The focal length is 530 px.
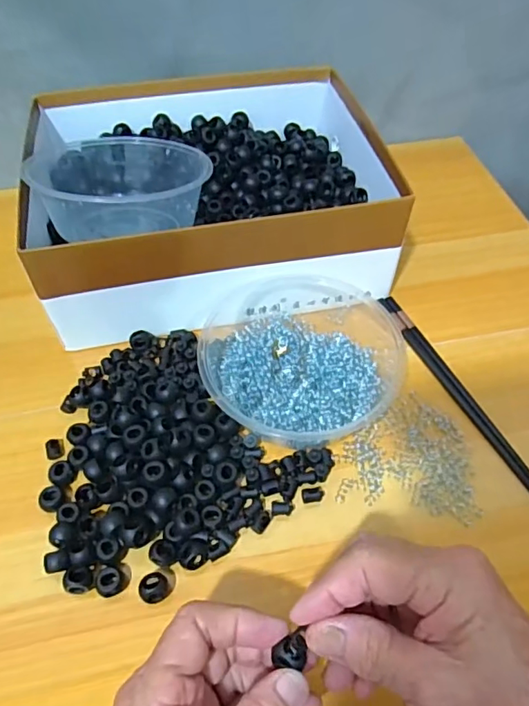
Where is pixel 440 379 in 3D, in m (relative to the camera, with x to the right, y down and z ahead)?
(0.142, 0.021, 0.426)

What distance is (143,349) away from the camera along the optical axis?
438 mm

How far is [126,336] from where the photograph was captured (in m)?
0.440

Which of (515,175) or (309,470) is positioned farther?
(515,175)

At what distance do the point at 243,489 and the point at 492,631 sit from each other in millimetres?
183

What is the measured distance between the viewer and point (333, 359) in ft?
1.337

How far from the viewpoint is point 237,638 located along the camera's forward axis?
0.261 m

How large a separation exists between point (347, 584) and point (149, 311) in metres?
0.277

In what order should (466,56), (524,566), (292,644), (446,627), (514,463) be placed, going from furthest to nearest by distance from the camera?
(466,56), (514,463), (524,566), (292,644), (446,627)

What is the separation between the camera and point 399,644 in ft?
0.776

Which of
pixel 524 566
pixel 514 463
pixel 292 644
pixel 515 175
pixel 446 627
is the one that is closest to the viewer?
pixel 446 627

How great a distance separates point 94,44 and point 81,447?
381 mm

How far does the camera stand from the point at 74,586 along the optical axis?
32.1 cm

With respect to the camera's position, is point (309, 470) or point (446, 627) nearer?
point (446, 627)

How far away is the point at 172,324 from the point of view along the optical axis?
45.2cm

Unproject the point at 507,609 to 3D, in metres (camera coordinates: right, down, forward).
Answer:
(0.102, 0.108, 0.222)

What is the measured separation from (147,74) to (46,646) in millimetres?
496

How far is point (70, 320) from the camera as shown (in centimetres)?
41.6

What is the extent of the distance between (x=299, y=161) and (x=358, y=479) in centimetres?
31.9

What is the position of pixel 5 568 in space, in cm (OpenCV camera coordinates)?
(-16.7, 13.9, 34.2)

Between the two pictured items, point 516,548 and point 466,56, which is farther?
point 466,56

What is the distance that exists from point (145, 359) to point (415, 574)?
274 mm

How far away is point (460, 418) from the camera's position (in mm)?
404
